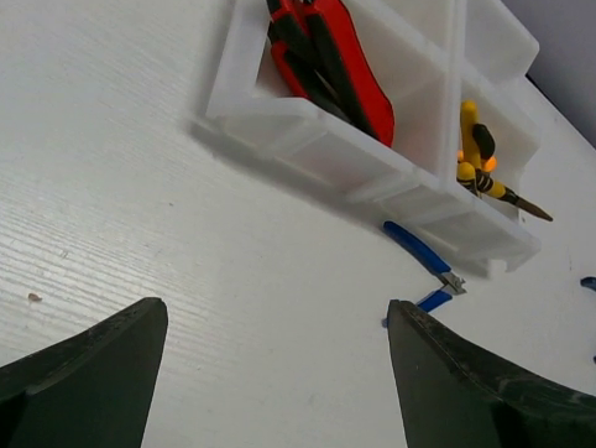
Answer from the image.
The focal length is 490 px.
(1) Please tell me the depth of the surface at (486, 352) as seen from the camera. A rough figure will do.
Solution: About 0.10 m.
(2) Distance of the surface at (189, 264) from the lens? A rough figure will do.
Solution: About 0.32 m.
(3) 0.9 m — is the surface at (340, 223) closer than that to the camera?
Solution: Yes.
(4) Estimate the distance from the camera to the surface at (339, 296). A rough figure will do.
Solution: About 0.39 m.
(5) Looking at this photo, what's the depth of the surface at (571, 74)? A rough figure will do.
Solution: About 0.68 m.
